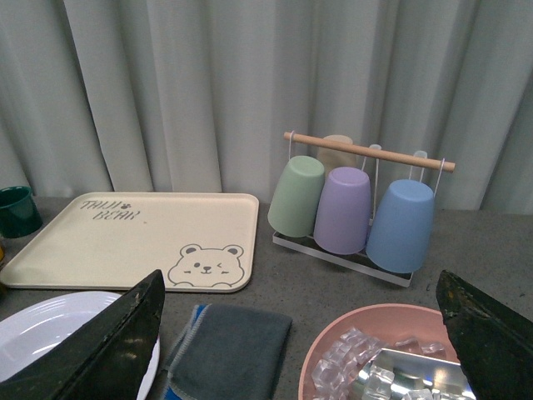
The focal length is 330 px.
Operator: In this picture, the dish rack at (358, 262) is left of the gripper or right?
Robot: Right
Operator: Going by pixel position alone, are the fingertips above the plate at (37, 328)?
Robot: Yes
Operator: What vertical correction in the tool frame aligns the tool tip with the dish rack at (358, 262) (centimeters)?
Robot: Down 25.6 centimeters
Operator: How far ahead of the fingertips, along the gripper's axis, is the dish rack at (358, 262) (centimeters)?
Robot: Approximately 31.3 centimeters
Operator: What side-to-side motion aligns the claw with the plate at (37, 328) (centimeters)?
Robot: Left 28.8 centimeters
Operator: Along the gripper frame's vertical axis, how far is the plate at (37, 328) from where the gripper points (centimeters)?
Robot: Down 26.2 centimeters
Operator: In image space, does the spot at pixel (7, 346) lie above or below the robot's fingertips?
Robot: Below
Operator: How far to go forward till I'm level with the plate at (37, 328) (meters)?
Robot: Approximately 0.194 meters
